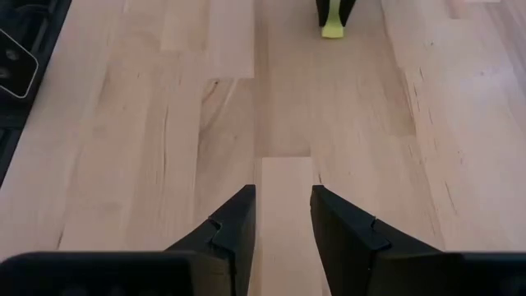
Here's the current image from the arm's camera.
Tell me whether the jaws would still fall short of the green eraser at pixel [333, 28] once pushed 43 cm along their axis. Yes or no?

no

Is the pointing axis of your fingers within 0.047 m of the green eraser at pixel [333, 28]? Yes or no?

no

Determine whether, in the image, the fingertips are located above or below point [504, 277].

above

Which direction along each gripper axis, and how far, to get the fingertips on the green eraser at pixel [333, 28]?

right: 6.1 cm, then up: 7.7 cm, then forward: 19.5 cm

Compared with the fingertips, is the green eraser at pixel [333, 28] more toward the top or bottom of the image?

top

